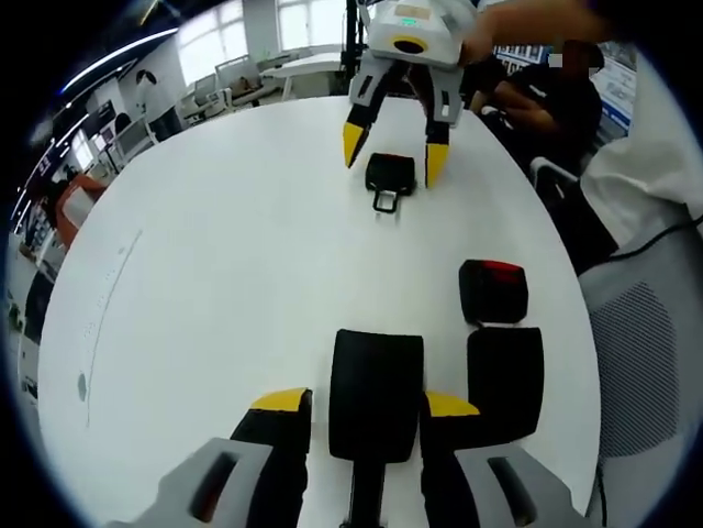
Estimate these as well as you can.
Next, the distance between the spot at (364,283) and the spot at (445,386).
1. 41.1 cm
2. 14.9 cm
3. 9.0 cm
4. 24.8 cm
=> 3.
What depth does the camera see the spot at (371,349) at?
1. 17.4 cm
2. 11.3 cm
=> 2.
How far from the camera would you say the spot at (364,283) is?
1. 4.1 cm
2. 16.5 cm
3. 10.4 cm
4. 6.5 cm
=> 2.
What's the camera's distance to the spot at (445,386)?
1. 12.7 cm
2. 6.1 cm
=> 1.
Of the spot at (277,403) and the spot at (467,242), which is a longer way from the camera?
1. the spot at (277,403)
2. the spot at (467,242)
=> 2.
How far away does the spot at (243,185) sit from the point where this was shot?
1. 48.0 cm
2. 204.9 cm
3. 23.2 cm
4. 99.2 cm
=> 3.
